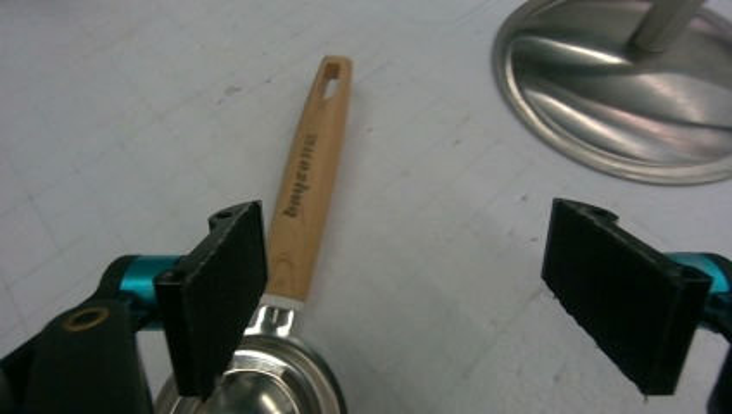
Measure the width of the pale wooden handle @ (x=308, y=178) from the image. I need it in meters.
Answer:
Somewhere near 0.021 m.
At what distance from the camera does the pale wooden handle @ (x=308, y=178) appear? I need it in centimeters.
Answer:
The camera is 15.8 cm from the pale wooden handle @ (x=308, y=178).
